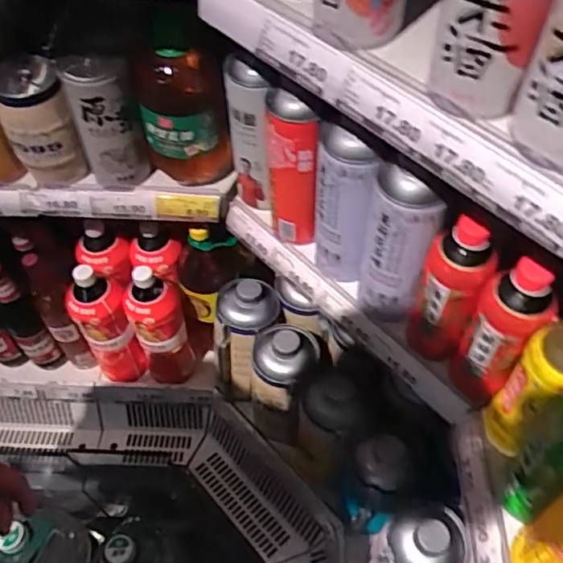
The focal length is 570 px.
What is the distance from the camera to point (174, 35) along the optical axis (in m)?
0.66

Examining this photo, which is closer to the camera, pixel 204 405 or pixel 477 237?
pixel 477 237

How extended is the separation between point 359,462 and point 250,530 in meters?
0.34

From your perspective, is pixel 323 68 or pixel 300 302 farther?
pixel 300 302

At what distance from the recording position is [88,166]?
2.716ft

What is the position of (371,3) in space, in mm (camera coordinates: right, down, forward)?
(76, -233, 476)

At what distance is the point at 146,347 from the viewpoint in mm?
1000

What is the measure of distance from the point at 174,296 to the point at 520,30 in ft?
2.31

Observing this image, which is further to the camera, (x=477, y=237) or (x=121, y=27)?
(x=121, y=27)

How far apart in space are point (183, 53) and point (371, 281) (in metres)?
0.36

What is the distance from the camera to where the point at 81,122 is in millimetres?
739

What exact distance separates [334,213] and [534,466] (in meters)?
0.33

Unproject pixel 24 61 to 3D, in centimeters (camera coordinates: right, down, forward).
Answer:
(-34.5, -29.6, 76.4)

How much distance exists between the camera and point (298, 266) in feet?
2.55

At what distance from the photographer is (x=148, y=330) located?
36.70 inches

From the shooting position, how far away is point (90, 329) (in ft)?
3.09

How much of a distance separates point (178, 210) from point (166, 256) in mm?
160

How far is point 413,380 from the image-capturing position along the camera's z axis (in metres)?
0.70

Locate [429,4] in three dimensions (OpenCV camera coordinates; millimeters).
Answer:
(129, -243, 498)

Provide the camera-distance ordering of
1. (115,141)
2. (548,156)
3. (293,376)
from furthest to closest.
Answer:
(293,376), (115,141), (548,156)

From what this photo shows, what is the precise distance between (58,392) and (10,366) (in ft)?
0.36

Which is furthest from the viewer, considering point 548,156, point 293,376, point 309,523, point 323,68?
point 309,523

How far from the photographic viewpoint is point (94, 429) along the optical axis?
3.690ft
